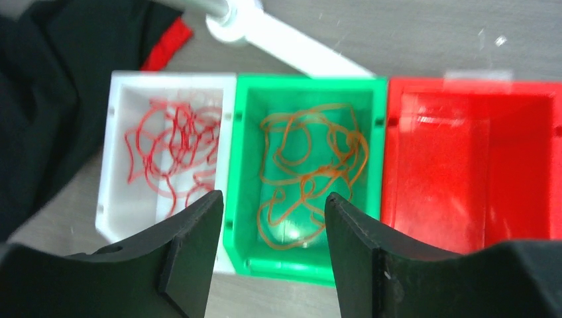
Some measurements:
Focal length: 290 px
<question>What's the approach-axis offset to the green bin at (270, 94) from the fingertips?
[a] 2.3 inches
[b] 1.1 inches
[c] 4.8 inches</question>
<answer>[c]</answer>
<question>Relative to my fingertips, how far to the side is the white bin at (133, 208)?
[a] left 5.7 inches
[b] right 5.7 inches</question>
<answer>[a]</answer>
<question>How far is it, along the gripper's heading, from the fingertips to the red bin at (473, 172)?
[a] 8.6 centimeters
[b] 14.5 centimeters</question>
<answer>[a]</answer>
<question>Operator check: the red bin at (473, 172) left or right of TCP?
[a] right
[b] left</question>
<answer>[a]</answer>
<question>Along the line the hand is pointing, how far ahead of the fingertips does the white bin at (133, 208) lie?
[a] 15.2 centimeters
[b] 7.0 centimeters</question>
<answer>[b]</answer>
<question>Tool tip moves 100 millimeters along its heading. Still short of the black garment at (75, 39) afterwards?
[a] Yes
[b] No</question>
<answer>[a]</answer>
